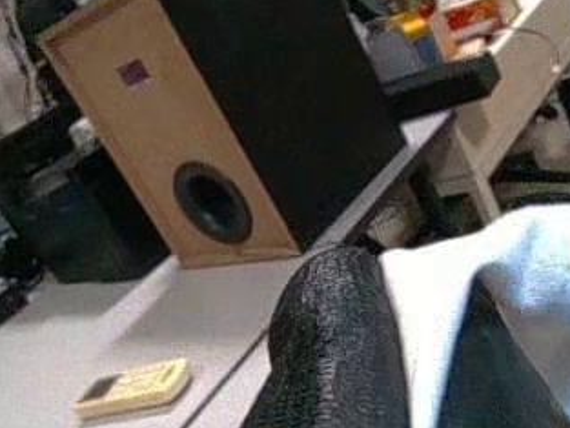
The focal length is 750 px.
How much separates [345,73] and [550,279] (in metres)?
0.86

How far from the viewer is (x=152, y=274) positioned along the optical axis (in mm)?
1017

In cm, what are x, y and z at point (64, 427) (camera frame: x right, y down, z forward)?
(-22.2, 21.5, 75.4)

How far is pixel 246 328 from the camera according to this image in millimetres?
755

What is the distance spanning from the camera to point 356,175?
3.010ft

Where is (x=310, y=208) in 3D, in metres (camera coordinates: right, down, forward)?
(0.029, -0.006, 0.858)

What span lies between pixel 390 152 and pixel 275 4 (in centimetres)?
24.5

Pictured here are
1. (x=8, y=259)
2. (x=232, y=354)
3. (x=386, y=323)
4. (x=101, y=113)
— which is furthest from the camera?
(x=8, y=259)

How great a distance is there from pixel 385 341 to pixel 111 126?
0.88 m

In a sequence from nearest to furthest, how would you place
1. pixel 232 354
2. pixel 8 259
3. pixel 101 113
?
1. pixel 232 354
2. pixel 101 113
3. pixel 8 259

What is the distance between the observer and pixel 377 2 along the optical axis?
3.751 feet

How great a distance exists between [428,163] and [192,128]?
0.42 meters

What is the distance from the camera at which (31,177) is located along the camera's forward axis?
105.0cm

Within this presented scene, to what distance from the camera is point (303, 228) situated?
0.85 metres

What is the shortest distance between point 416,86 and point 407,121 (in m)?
0.05

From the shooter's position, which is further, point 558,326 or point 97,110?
point 97,110

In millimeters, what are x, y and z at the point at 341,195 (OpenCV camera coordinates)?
(68, -21, 897)

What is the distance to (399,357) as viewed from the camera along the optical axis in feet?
0.23

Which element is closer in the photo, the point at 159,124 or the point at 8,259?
the point at 159,124

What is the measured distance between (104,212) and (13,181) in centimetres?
19.4

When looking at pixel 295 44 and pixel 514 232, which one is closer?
pixel 514 232

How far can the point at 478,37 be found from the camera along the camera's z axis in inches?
48.05

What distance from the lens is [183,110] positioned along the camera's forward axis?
32.54 inches
